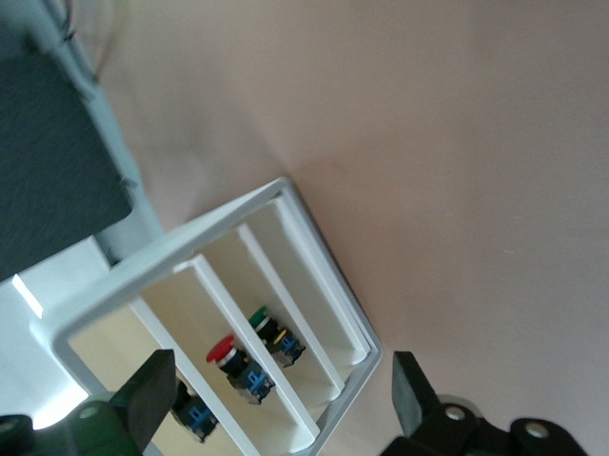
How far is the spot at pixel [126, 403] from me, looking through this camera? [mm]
114 millimetres
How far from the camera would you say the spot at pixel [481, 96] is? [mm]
274 millimetres
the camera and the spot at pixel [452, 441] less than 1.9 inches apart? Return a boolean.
false
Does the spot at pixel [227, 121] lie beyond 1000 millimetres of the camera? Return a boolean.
false
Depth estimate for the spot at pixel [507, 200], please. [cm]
30.1 centimetres
